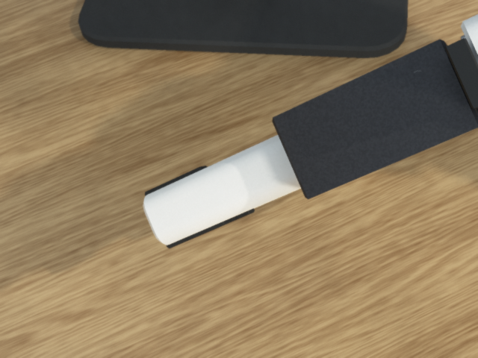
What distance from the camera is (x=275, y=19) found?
503 mm

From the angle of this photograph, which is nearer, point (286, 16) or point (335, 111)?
point (335, 111)

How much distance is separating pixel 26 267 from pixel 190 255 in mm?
89

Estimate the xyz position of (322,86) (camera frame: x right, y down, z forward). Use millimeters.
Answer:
(52, -58, 476)

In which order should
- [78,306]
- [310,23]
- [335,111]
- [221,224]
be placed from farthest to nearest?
[310,23], [78,306], [221,224], [335,111]

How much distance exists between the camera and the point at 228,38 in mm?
495

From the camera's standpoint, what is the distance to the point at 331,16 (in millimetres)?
499

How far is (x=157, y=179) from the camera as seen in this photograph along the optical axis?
44.3 cm

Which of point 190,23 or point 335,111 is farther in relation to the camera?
point 190,23

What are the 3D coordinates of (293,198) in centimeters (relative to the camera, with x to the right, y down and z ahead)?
(3.0, 1.1, 42.7)

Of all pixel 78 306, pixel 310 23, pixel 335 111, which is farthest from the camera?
pixel 310 23

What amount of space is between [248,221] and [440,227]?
10.2 cm

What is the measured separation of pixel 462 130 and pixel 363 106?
0.102 ft

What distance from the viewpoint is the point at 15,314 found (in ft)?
1.30

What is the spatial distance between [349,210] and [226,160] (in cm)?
16.0

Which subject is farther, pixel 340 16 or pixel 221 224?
pixel 340 16

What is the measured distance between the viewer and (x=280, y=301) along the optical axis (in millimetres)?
388

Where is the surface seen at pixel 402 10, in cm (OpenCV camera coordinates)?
(10.6, -10.9, 49.7)

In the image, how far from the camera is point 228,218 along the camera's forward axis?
0.28m

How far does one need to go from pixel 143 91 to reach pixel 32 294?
15.1 cm

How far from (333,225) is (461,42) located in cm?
21.8

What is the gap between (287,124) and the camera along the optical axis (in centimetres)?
25.1

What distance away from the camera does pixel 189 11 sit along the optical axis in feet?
1.69
